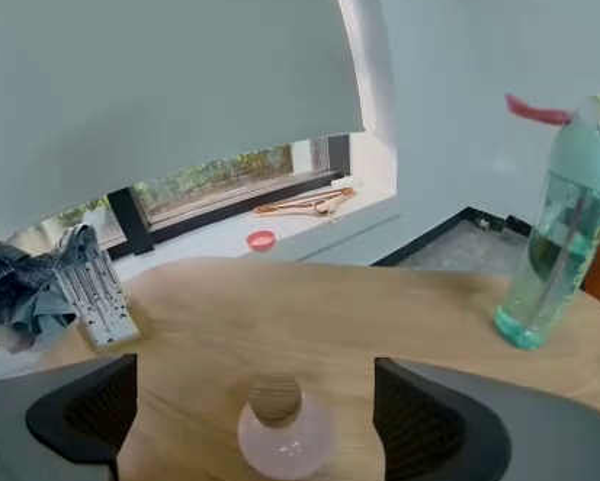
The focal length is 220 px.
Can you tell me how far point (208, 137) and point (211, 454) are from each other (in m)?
0.704

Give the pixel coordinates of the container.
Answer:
(285,432)

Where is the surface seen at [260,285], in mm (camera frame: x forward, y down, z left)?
(354, 75, 64)

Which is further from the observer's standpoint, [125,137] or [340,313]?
[125,137]

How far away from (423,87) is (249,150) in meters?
0.733

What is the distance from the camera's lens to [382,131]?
0.785m

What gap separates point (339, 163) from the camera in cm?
104.0

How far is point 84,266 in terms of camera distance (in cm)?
20.8

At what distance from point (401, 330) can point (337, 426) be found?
13.9cm

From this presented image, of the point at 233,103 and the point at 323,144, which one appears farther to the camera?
the point at 323,144

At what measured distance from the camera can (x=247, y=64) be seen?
55.0cm

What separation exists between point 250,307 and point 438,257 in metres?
1.168

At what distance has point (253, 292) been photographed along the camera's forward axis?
338mm

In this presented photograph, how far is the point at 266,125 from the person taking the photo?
651mm

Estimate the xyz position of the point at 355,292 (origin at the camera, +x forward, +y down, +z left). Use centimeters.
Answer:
(32.1, 7.6, -8.3)

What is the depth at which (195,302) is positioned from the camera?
1.058ft

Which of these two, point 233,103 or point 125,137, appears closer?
point 125,137

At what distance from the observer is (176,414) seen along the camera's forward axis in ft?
0.536
